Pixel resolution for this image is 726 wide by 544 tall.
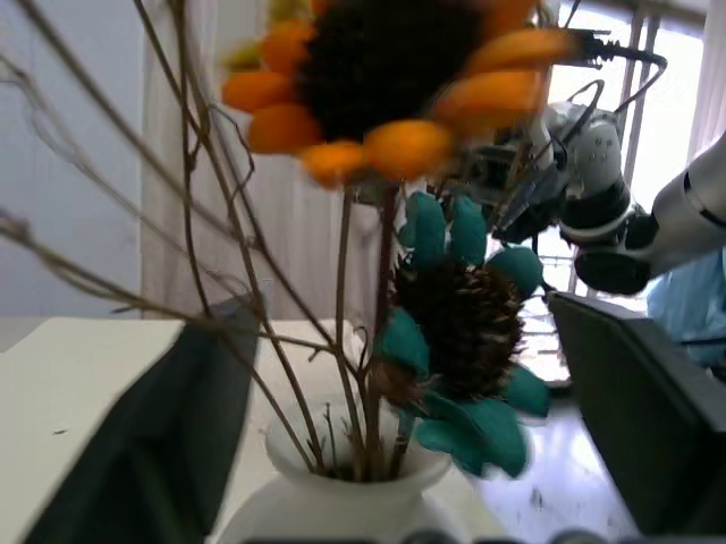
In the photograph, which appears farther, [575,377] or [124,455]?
[575,377]

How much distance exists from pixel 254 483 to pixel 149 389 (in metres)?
0.237

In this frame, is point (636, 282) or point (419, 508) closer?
point (419, 508)

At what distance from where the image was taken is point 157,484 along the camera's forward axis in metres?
0.065

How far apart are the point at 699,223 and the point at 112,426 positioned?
0.441 metres

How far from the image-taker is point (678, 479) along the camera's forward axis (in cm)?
6.5

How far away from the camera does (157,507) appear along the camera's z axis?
0.214ft

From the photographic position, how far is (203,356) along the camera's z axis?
0.234ft

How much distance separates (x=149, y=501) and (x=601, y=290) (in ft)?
1.435

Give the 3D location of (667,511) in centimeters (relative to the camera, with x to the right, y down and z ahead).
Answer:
(4.7, 3.6, 6.8)

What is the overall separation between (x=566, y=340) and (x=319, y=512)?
7.00 inches

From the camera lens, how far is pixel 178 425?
0.065 meters

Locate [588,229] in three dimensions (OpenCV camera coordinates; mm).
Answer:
(197, -40, 389)

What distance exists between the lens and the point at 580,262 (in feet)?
1.373

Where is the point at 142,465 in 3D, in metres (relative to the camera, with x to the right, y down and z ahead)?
(-0.031, 0.026, 0.062)

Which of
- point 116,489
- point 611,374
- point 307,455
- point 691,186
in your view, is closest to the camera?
point 116,489

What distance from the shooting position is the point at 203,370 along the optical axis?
0.070 m

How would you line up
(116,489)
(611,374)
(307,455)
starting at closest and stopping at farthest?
1. (116,489)
2. (611,374)
3. (307,455)

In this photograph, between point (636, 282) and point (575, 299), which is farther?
point (636, 282)

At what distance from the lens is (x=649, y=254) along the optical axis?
0.398 metres

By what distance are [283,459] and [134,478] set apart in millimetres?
185

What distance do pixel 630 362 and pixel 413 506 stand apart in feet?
0.743

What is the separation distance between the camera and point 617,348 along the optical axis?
0.078 m
